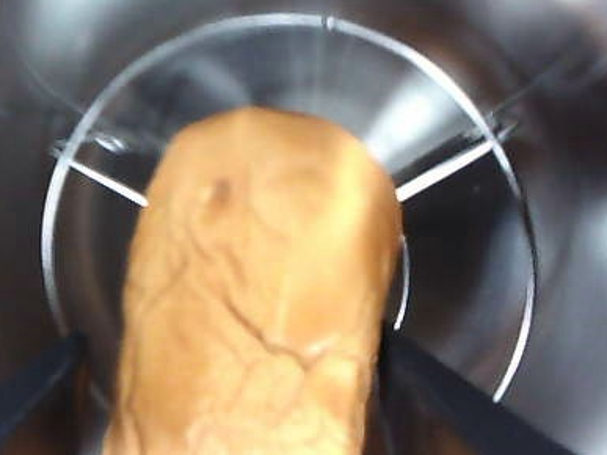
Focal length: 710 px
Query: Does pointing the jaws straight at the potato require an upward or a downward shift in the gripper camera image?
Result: Up.
